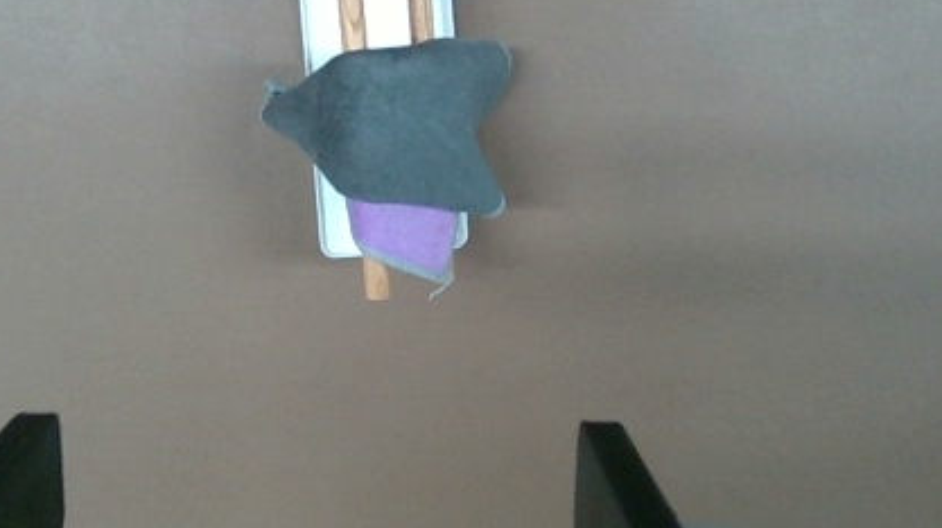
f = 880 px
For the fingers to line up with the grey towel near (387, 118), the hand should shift 1.5 centimeters to the right.
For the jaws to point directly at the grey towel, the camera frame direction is up.
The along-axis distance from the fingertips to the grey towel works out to 32.9 centimeters.
